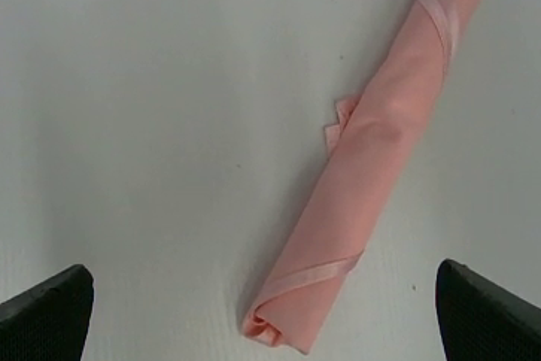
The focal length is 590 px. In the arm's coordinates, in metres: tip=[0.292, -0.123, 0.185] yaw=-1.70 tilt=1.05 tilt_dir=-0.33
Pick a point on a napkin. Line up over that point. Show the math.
Napkin: pixel (368, 164)
Spot straight below the gripper: (154, 273)
Error right in the picture ≈ 0.118 m
Error up in the picture ≈ 0.062 m
Picture right, in the arm's axes = (cos(yaw), sin(yaw)) = (cos(-1.70), sin(-1.70)) = (-0.129, -0.992)
Picture up, in the arm's axes = (-sin(yaw), cos(yaw)) = (0.992, -0.129)
Move = error right · picture right + error up · picture up = 0.118 · (-0.129, -0.992) + 0.062 · (0.992, -0.129) = (0.046, -0.125) m
Target = tip + move = (0.292, -0.123) + (0.046, -0.125) = (0.338, -0.248) m
Length of the move = √(0.046² + (-0.125)²) = 0.133 m
Already lined up (within 0.02 m)? 0.133 ≥ 0.02, so no
